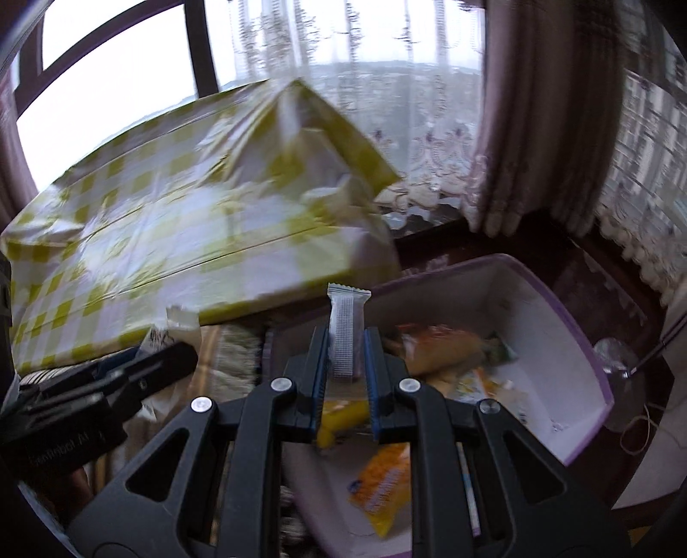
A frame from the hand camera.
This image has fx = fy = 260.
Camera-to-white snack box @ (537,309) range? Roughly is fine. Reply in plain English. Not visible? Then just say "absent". The camera is separated from the white snack box @ (537,309) by 27 centimeters.
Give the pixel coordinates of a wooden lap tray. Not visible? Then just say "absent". absent
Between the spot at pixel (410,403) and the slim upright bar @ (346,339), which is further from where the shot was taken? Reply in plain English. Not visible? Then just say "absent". Of the pair the slim upright bar @ (346,339) and the spot at pixel (410,403), the one farther out is the slim upright bar @ (346,339).
